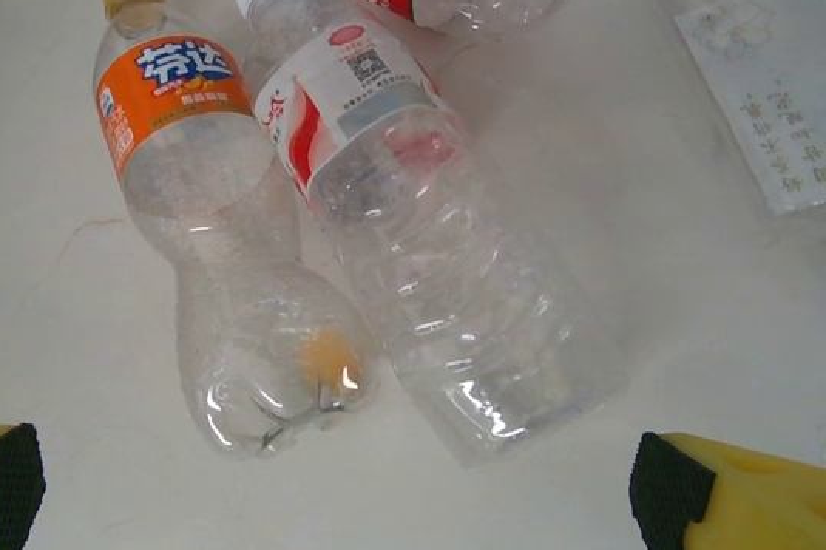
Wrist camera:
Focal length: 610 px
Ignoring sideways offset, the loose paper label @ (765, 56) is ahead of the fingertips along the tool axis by 14.1 cm.
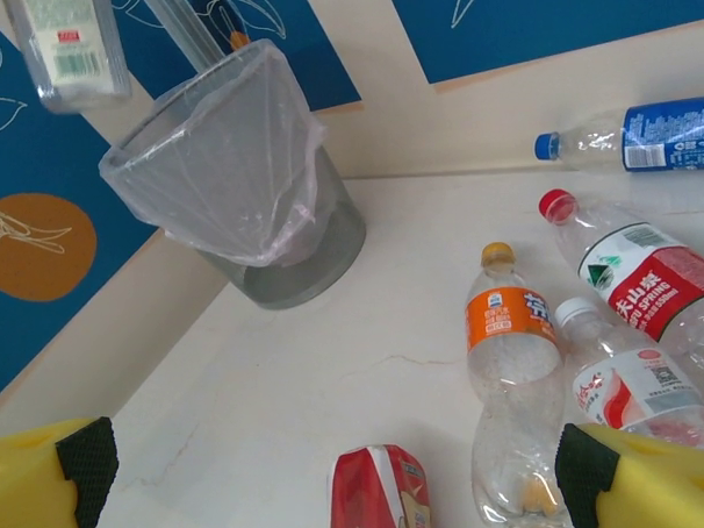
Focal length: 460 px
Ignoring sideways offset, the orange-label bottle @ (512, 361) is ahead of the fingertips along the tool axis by 20.7 cm.
